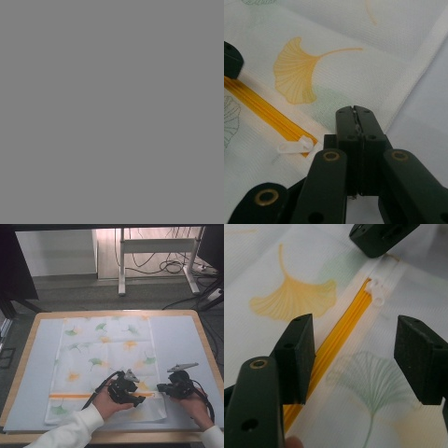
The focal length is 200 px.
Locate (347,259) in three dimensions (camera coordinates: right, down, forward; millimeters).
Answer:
(9, -58, 153)

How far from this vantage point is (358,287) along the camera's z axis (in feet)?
0.47

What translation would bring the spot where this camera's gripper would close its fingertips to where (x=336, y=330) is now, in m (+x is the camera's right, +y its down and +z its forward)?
(-0.007, 0.001, 0.023)

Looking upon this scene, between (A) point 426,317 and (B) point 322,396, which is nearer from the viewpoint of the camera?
(B) point 322,396

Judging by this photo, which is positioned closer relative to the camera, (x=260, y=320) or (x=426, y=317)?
(x=260, y=320)

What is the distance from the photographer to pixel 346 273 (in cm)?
14.8

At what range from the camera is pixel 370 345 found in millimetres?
131

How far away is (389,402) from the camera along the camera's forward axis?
0.12 m

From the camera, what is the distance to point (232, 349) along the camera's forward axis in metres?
0.12

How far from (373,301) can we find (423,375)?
7.8 cm

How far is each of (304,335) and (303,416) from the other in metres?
0.05

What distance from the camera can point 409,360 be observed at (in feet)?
0.29

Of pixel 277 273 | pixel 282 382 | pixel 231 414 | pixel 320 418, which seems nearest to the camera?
pixel 231 414

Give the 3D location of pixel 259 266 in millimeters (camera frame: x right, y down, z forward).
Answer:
(-52, -47, 138)

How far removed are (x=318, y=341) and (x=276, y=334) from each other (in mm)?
26

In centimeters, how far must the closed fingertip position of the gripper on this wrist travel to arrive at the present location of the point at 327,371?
3.2

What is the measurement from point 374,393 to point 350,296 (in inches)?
2.63

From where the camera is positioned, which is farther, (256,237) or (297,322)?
(256,237)

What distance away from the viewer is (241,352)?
11.7cm

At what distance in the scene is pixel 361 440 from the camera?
11.2 cm

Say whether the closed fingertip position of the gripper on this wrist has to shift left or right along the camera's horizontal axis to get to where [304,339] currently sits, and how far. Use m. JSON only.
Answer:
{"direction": "left", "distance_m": 0.021}

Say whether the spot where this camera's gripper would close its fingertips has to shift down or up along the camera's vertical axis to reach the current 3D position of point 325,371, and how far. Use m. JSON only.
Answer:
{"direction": "down", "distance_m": 0.026}

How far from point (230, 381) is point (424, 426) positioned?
11.5 cm

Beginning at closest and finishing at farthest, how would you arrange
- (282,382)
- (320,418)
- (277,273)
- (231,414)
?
(231,414)
(282,382)
(320,418)
(277,273)

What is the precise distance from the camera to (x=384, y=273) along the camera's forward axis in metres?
0.15

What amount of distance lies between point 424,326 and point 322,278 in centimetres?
8.1

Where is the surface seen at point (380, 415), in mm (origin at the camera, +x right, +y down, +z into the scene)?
(26, 47, 118)
